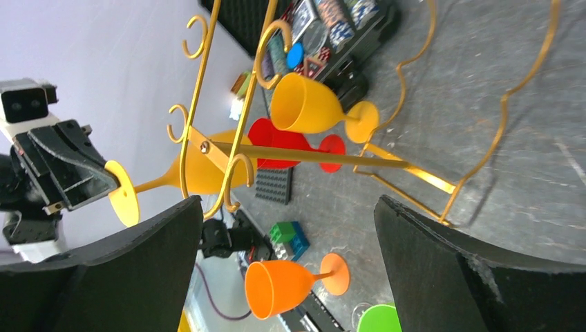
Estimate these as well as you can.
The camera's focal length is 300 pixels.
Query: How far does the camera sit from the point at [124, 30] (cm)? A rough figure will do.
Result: 72 cm
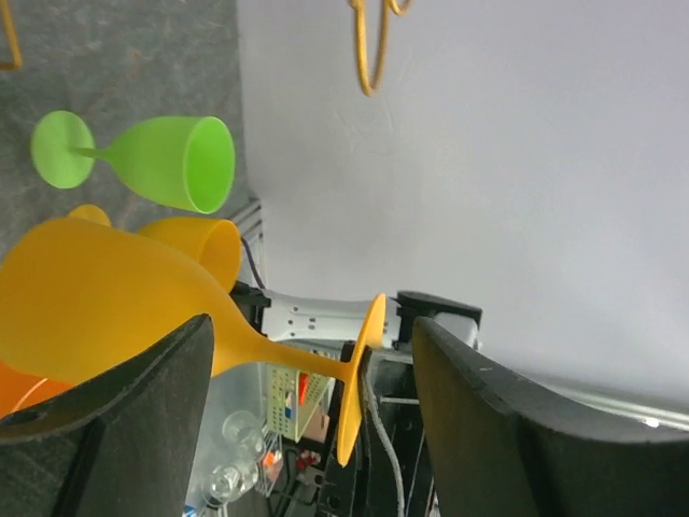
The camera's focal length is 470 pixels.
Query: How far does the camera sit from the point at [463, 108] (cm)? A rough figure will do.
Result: 73 cm
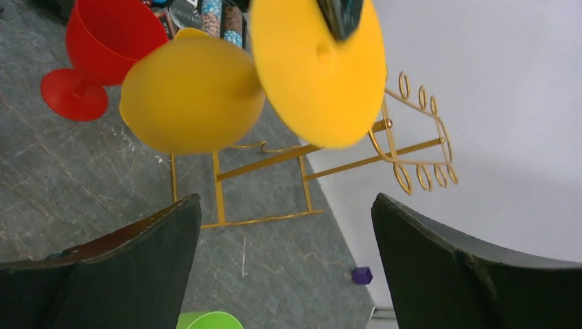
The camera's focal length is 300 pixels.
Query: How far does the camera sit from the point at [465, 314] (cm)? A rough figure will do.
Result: 7 cm
